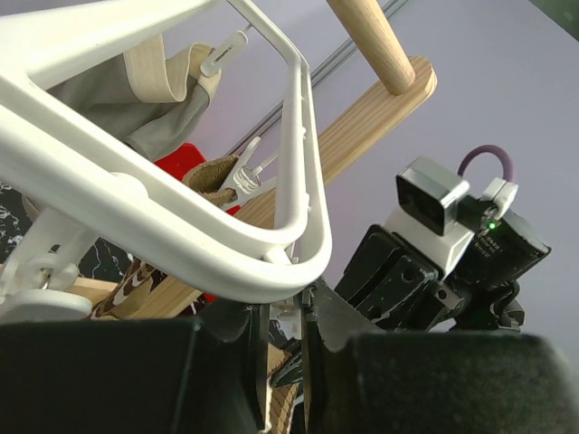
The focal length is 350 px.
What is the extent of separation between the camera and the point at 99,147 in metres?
0.08

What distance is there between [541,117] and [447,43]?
0.970 feet

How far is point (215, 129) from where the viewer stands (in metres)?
1.05

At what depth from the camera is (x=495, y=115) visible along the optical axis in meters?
0.82

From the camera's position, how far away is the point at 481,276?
0.934 ft

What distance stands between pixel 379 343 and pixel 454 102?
974mm

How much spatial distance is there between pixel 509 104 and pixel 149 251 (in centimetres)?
95.3

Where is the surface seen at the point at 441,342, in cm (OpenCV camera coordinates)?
(1.5, 1.2, 3.5)

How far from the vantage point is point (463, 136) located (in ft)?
2.80

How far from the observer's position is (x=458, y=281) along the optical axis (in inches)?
11.86

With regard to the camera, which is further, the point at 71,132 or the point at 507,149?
the point at 507,149

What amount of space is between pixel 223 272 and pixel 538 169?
902mm

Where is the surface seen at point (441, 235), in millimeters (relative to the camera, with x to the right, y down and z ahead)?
(103, 10, 240)

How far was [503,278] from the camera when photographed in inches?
11.10

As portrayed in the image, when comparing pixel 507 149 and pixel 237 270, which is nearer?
pixel 237 270

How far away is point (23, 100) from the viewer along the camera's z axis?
75 mm

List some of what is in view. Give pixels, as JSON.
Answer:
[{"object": "hanger", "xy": [136, 212]}]

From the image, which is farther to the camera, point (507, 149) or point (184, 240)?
point (507, 149)
